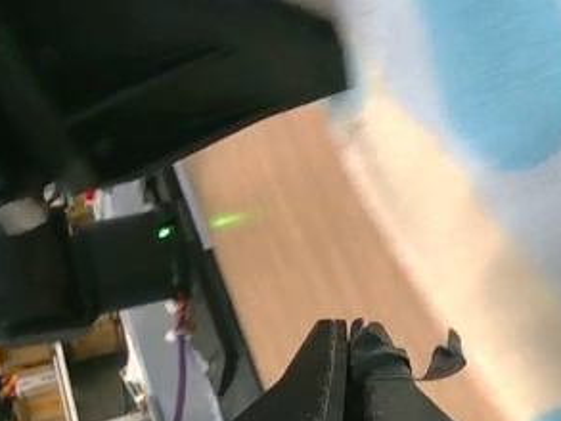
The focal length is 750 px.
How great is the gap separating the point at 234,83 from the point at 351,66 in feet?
0.11

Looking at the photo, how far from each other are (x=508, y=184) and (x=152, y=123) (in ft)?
0.33

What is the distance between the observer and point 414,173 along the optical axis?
0.662 feet

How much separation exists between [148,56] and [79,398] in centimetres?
382.9

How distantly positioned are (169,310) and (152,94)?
46.2 centimetres

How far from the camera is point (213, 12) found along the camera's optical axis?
0.650 ft

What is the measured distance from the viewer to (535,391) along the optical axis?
17.0 centimetres

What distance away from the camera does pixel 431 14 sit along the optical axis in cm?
17.8

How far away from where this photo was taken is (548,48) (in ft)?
0.47

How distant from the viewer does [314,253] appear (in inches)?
11.68

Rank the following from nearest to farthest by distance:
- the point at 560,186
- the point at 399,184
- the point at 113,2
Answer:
the point at 560,186, the point at 113,2, the point at 399,184

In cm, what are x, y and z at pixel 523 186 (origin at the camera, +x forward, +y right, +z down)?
(15.9, 5.3, -0.5)

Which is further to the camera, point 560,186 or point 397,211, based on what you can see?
point 397,211

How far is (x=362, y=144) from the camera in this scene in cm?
22.6

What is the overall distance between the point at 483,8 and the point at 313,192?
0.443ft

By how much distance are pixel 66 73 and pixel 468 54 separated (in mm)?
101

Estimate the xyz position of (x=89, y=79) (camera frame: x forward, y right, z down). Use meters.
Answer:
(0.201, -0.049, -0.034)

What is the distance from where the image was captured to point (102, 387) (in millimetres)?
3828

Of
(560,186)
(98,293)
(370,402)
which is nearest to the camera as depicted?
(370,402)

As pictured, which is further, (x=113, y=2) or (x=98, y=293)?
(x=98, y=293)

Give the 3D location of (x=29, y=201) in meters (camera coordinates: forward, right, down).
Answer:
(0.204, -0.065, -0.002)

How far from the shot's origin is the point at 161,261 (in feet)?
1.62

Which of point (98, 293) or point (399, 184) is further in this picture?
point (98, 293)
